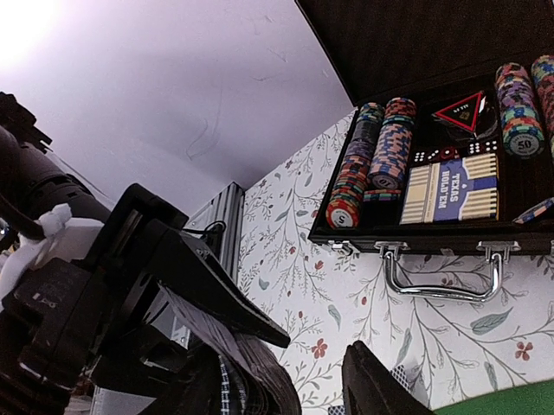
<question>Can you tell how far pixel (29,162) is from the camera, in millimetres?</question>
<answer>It's roughly 128 millimetres from the lens.</answer>
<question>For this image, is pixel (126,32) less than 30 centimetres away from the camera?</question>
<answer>Nope</answer>
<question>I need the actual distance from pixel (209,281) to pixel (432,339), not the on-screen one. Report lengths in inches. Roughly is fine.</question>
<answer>~7 inches</answer>
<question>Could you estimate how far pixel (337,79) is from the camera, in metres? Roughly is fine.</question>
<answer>Roughly 0.49 metres from the viewpoint.</answer>
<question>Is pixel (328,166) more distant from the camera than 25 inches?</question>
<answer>Nope</answer>
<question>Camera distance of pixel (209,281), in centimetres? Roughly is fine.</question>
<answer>I'd say 12 centimetres.</answer>
